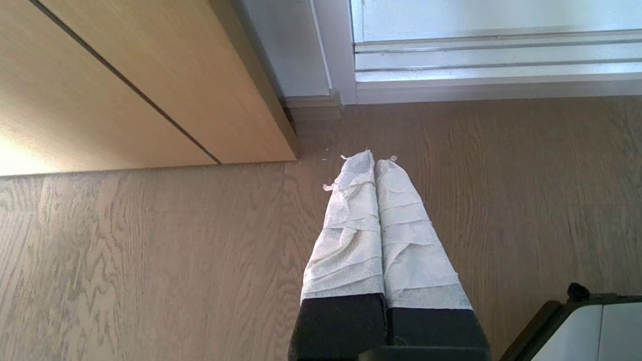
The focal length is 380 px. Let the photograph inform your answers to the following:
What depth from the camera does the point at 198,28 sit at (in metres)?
0.399

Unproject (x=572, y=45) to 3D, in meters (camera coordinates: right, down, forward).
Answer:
(0.487, -0.261, 0.716)

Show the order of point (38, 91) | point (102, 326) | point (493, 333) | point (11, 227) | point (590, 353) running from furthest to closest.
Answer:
point (11, 227)
point (102, 326)
point (493, 333)
point (38, 91)
point (590, 353)

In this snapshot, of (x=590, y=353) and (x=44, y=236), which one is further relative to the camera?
(x=44, y=236)

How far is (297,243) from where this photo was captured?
0.742 metres

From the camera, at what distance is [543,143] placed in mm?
741

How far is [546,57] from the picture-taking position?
0.716 m

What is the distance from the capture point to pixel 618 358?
1.285 ft

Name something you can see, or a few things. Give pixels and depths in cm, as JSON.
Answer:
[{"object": "floor", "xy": [136, 261], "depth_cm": 77.3}]

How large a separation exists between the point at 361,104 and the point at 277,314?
457mm

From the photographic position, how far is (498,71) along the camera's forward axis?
721 millimetres

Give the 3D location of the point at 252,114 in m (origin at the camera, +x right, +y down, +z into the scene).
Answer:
(-0.103, -0.100, 0.586)

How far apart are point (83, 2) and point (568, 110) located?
82.7cm

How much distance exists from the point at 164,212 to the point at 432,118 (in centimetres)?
58.9

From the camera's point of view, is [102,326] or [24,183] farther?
[24,183]

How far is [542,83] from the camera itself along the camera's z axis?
72.8cm

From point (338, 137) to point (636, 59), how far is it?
585 millimetres

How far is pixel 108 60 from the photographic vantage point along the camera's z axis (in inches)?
17.87
